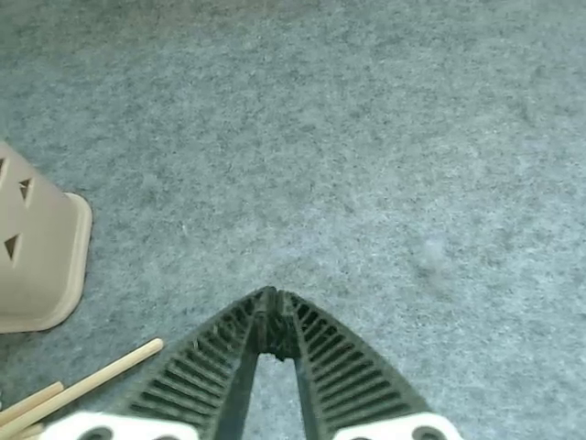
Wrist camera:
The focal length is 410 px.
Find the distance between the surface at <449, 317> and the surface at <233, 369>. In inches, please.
About 4.8 in.
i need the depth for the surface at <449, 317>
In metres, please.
About 0.184 m.
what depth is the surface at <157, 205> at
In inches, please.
About 8.6 in.
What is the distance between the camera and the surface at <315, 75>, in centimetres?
About 25.1 cm.
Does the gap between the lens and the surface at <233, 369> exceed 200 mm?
No.
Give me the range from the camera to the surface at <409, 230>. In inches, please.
About 8.0 in.
